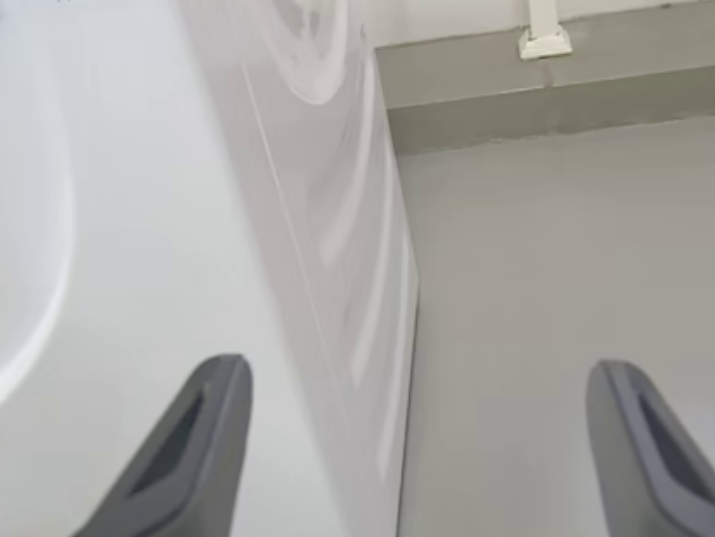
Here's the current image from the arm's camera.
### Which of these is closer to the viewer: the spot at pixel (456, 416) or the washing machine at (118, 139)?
washing machine at (118, 139)

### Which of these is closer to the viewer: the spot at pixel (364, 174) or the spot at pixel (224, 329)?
spot at pixel (224, 329)

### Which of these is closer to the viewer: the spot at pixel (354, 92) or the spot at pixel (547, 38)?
spot at pixel (354, 92)

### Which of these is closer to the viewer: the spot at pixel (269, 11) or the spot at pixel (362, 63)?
spot at pixel (269, 11)

